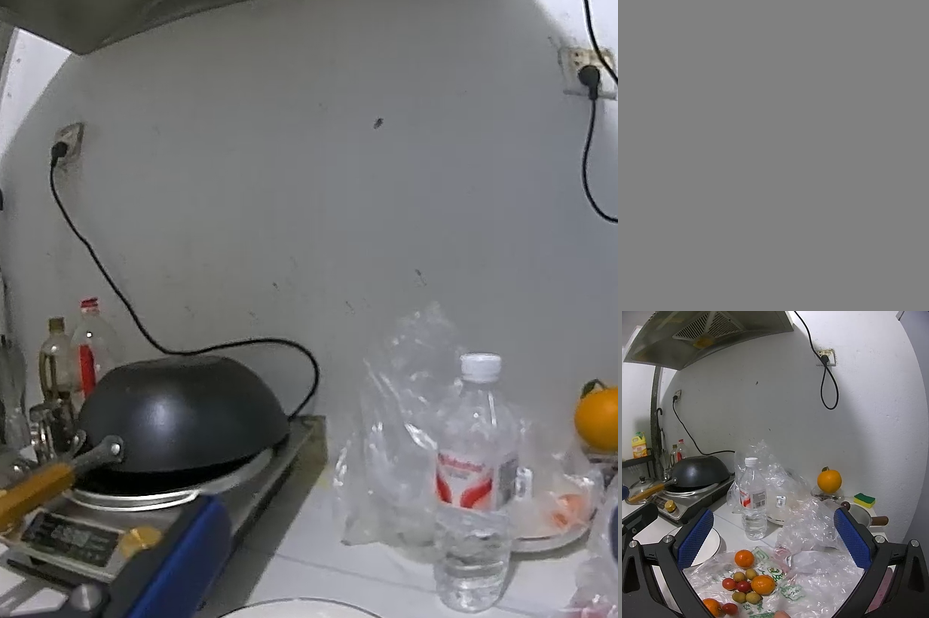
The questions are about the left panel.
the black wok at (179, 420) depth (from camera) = 49.5 cm.
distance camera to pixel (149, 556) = 8.5 cm.
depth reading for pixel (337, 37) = 69.1 cm.
